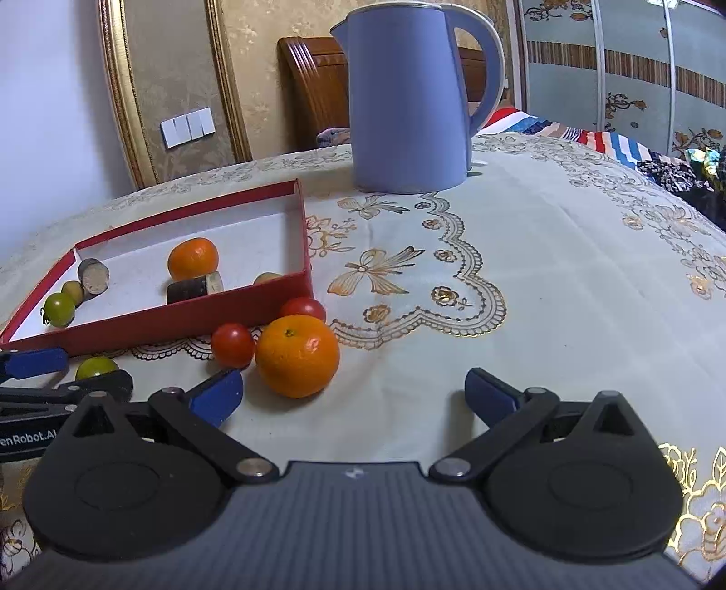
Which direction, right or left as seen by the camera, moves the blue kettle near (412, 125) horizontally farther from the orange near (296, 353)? Right.
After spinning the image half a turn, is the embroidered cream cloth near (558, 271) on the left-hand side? Yes.
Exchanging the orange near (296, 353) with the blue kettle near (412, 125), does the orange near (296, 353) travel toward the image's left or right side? Right.
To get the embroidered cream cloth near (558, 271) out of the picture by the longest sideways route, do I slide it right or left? Left.
